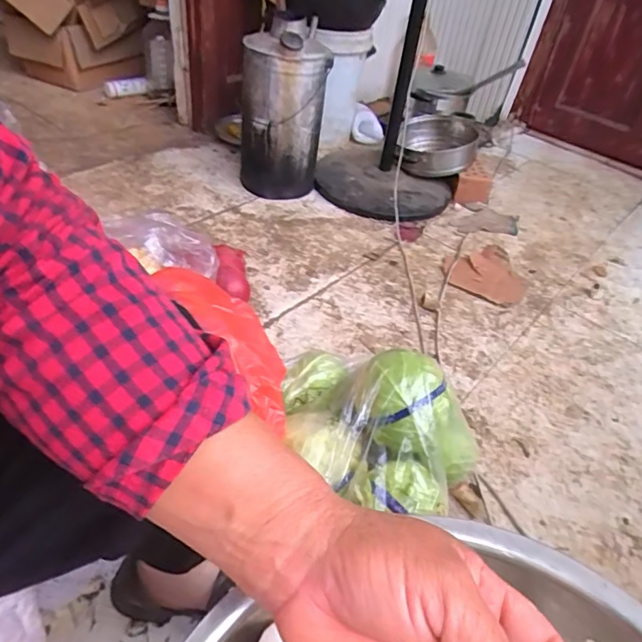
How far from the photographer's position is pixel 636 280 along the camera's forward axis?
1242mm

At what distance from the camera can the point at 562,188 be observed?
1542 mm

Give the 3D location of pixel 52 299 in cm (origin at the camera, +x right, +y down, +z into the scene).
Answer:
(-12.6, -1.0, 23.6)

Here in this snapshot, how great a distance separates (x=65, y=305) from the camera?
0.236 meters

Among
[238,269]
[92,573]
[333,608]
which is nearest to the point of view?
[333,608]

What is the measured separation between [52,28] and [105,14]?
170 mm

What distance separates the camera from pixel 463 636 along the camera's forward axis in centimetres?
18.4

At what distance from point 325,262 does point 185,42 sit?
787mm

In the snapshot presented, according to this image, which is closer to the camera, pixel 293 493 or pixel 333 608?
pixel 333 608

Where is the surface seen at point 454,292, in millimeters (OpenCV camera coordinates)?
(306, -64, 1146)

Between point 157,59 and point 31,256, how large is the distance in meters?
1.665

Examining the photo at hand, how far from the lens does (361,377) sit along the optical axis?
0.714m

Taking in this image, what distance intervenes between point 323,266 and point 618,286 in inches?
28.61

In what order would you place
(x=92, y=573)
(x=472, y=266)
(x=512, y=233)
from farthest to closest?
(x=512, y=233)
(x=472, y=266)
(x=92, y=573)

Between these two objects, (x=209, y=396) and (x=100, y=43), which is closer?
(x=209, y=396)

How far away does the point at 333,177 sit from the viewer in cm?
138.7

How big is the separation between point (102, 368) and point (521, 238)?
1.303 m

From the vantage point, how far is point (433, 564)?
0.196 meters

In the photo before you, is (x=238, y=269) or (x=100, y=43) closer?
(x=238, y=269)

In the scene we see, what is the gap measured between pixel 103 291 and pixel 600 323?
115.1 centimetres

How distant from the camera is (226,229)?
4.029 feet

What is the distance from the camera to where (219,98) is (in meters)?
1.465

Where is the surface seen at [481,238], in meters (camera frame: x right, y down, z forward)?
(0.426, -0.219, 1.324)
